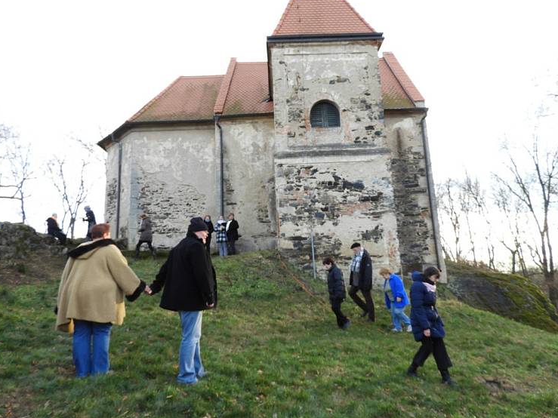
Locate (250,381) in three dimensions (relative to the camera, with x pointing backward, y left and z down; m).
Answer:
(-5.15, 0.36, 2.16)

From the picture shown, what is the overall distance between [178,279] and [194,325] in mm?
543

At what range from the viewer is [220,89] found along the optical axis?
1797 cm

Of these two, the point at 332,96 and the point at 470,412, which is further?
the point at 332,96

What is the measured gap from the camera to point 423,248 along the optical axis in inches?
584

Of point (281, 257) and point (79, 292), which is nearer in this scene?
point (79, 292)

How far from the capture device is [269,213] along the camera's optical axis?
15.7m

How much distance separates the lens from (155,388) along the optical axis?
4.54m

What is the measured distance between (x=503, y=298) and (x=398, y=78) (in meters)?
9.85

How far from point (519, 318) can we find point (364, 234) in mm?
6514

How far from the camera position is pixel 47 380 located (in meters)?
4.64

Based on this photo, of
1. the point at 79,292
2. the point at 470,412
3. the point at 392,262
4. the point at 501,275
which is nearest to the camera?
the point at 79,292

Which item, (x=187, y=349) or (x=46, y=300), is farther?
(x=46, y=300)

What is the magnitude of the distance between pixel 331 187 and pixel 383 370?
22.8 ft

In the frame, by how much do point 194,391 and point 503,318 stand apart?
33.5 ft

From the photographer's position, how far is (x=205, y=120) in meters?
16.5

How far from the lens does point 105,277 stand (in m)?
4.54

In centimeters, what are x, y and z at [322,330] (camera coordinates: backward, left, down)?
(-829, -89, 246)

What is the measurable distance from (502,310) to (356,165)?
7375 mm

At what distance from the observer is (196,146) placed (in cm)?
1650

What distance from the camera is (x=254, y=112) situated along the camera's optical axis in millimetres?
16181

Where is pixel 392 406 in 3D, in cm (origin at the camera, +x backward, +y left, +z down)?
(-503, -139, 241)

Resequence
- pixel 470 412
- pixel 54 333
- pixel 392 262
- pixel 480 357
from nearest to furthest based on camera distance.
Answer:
pixel 470 412 < pixel 54 333 < pixel 480 357 < pixel 392 262
